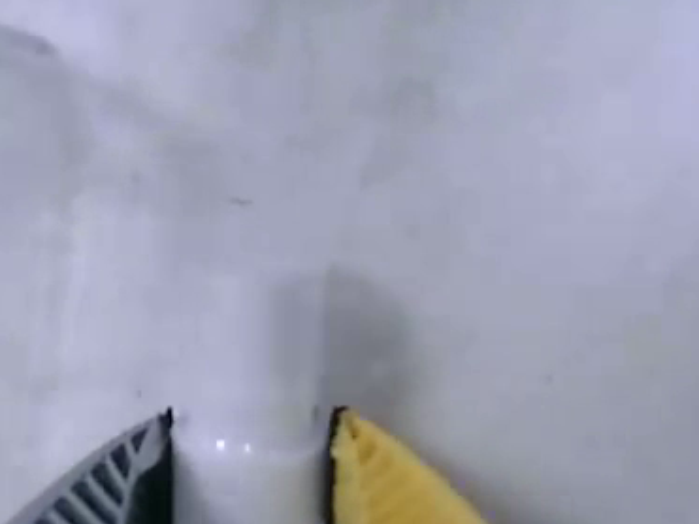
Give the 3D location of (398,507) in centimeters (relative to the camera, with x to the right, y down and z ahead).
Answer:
(0.6, 3.2, 11.0)

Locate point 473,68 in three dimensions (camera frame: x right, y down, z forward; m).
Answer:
(0.021, -0.033, 0.153)

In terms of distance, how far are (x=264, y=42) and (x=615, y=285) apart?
0.076 metres

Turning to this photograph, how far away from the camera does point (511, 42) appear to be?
0.152 m

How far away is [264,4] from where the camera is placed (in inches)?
6.24

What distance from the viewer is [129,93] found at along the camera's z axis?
16.4 centimetres

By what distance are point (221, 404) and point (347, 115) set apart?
2.42 inches

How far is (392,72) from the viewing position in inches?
6.12

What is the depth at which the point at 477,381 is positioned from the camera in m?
0.156

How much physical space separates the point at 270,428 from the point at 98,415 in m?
0.064

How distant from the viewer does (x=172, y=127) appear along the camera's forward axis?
163 mm

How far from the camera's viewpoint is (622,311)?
0.150 m

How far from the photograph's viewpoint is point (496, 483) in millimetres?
156

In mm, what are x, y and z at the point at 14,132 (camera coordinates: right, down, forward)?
(-68, -26, 169)

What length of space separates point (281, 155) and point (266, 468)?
2.50 inches

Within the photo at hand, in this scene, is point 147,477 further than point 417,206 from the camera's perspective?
No

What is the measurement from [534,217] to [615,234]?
1.3 cm

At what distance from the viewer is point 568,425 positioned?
0.153 metres

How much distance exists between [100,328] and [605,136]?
0.101 m
